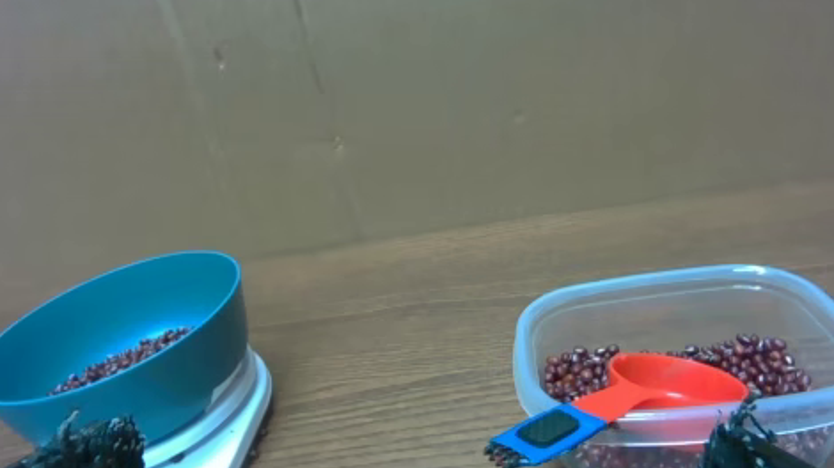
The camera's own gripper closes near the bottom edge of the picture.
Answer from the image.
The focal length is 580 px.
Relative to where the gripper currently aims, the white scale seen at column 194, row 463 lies 0.141 metres left and 0.197 metres down.
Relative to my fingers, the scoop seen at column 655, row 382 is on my right.
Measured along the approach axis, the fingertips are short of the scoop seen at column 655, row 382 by 0.156 metres.
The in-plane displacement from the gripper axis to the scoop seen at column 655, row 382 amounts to 0.112 metres right and 0.109 metres down.
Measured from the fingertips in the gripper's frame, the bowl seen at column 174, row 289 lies 0.196 metres left, 0.149 metres down and 0.316 metres forward.
